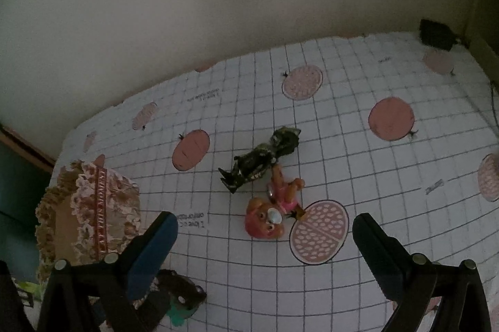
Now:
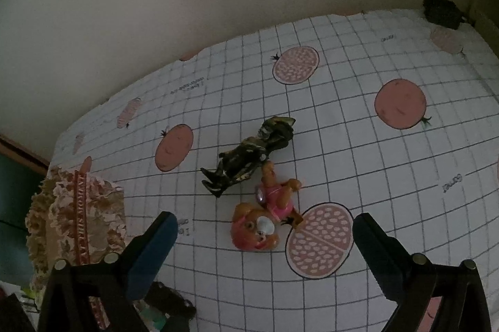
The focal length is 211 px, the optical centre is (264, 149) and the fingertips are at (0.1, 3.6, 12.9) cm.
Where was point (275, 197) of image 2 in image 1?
[282, 193]
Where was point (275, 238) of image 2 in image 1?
[282, 228]
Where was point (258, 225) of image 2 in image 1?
[269, 215]
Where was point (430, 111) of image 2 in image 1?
[417, 126]
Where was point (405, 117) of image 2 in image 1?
[394, 130]
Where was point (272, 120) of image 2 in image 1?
[282, 130]
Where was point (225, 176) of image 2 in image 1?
[241, 175]
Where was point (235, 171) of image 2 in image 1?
[249, 171]
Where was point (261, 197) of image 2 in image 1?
[272, 192]
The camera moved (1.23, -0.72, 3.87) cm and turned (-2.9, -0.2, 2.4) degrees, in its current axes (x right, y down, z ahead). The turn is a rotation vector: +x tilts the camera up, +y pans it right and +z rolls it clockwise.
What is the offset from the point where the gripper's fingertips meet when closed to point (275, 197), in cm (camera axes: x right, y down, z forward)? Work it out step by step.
In image 1: (282, 193)
Lens distortion: small
Corrected for the turn = (282, 193) rotated by (2.9, 0.2, -2.4) degrees = (284, 181)
Parallax in y = 181 - 197 = -16 px
Pixels from centre = 181 - 149 = 32 px
Depth = (focal length * move down - pixels from centre * move ahead) / parallax = (211 * (-0.72) - 32 * 3.87) / (-16) = (-151.92 - 123.84) / (-16) = -275.76 / (-16) = 17.2 cm
Right of the camera = (x - centre x) * depth / focal length = (275 - 264) * 17.2 / 211 = 0.9 cm
Down from the camera = (y - centre y) * depth / focal length = (197 - 149) * 17.2 / 211 = 3.9 cm
Offset = (right, down, depth) - fingertips = (0.9, 3.9, 17.2) - (0.1, 3.6, 12.9) = (0.8, 0.3, 4.3) cm
If I closed now, would that point be between the fingertips? no
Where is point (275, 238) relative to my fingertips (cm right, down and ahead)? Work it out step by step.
In image 1: (282, 228)
Lens distortion: small
Corrected for the turn = (282, 228) rotated by (2.9, 0.2, -2.4) degrees = (285, 215)
Parallax in y = 215 - 238 = -23 px
Pixels from centre = 215 - 149 = 66 px
Depth = (focal length * move down - pixels from centre * move ahead) / parallax = (211 * (-0.72) - 66 * 3.87) / (-23) = (-151.92 - 255.42) / (-23) = -407.34 / (-23) = 17.7 cm
Right of the camera: about 1.1 cm
Down from the camera: about 8.0 cm
Offset = (right, down, depth) - fingertips = (1.1, 8.0, 17.7) - (0.1, 3.6, 12.9) = (1.0, 4.4, 4.8) cm
If I closed now, would that point be between the fingertips? no
